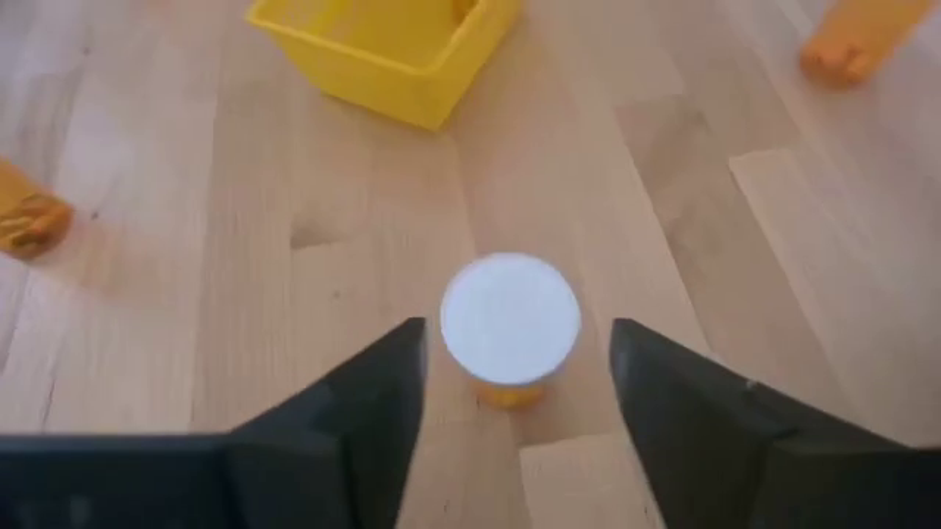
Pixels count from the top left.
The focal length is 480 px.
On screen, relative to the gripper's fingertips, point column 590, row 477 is lower.
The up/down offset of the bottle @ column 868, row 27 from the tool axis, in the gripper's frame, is 0.087 m up.
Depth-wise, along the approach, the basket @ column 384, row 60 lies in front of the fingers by 0.160 m.
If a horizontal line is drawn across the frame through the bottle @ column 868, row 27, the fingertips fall below it.
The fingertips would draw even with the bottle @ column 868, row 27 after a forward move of 0.191 m.
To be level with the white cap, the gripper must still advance 0.052 m.
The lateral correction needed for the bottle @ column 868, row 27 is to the right.
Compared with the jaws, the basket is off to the left.
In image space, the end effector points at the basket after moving up.
